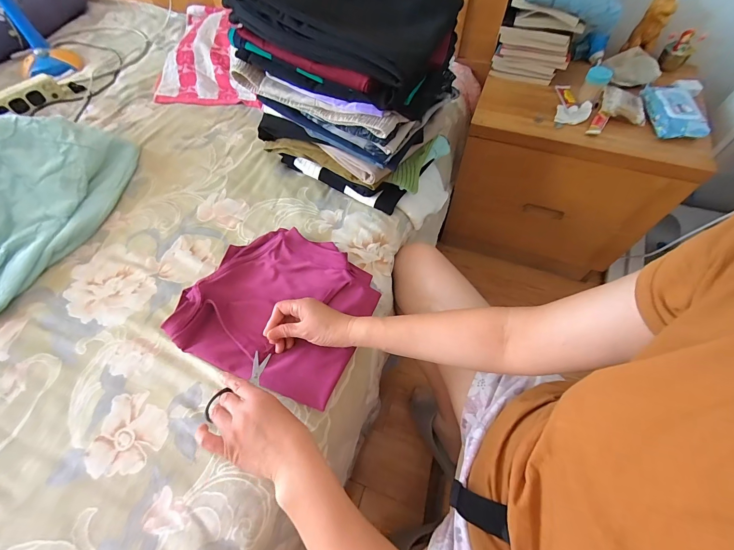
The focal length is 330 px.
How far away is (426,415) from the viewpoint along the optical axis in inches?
31.46

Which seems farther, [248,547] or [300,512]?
[248,547]

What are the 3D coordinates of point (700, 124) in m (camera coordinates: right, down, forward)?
(0.678, -0.308, 0.673)

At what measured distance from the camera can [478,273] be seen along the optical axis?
1.102 metres

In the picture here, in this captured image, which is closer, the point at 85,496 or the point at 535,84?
the point at 85,496

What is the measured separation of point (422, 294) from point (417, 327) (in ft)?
0.563

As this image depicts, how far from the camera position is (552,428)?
1.115 ft

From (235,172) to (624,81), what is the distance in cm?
93.3

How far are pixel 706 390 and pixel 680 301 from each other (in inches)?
2.66

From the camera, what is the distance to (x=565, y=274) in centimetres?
106.9

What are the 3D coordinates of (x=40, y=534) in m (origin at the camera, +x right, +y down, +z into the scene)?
(-0.402, 0.320, 0.408)

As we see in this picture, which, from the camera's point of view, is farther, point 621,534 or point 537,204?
point 537,204

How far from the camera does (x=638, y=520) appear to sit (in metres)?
0.218

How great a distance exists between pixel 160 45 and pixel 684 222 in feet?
5.651

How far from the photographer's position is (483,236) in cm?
103.8

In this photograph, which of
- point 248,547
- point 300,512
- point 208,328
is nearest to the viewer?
point 300,512

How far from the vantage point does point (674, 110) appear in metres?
0.692

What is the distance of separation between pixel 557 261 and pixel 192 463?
40.22 inches

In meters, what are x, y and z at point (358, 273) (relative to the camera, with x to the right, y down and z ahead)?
(-0.015, -0.002, 0.582)

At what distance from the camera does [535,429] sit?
369mm

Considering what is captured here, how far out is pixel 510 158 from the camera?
0.791 metres

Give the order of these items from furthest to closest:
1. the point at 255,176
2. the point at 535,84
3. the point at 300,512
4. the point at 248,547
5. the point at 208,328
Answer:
1. the point at 535,84
2. the point at 255,176
3. the point at 208,328
4. the point at 248,547
5. the point at 300,512

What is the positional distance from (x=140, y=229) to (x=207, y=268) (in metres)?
0.176
